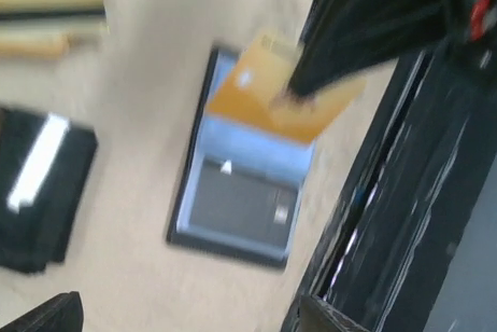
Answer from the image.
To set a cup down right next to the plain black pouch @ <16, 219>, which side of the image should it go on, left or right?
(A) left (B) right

A

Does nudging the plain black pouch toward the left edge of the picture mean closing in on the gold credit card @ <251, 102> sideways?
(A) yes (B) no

B

